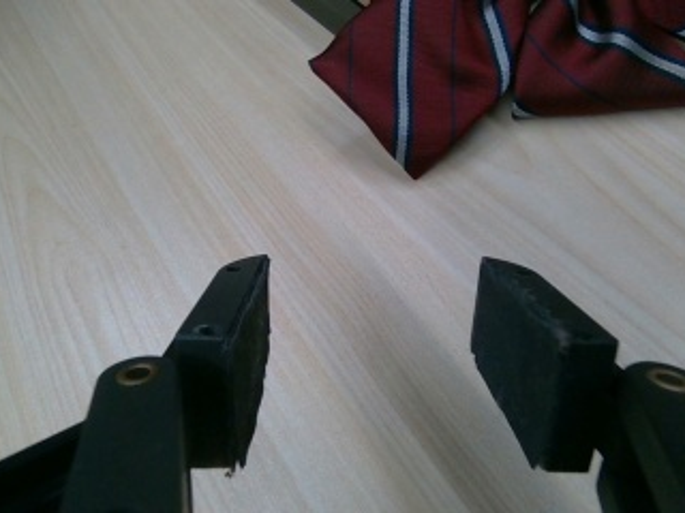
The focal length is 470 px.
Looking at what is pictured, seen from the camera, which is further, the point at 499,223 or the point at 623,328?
the point at 499,223

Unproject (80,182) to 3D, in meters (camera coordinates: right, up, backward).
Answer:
(-0.122, 0.034, -0.212)

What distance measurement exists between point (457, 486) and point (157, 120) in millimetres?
198

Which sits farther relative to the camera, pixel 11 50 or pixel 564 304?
pixel 11 50

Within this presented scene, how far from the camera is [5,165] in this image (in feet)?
0.739

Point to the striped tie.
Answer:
(431, 65)

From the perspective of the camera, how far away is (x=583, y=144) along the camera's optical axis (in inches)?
6.99

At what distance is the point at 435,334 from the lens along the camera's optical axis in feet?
0.521

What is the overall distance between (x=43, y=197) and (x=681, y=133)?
26.7 centimetres

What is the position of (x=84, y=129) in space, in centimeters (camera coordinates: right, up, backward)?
(-12.8, 6.3, -22.5)

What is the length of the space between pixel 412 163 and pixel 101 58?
183 millimetres

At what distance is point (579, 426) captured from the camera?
0.073 meters

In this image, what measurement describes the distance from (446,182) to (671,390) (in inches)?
4.92

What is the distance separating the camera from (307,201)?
188 mm

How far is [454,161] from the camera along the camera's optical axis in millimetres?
184

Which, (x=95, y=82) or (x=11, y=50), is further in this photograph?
(x=11, y=50)

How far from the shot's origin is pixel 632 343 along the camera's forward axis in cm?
14.8

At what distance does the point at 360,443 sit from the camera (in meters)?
0.149
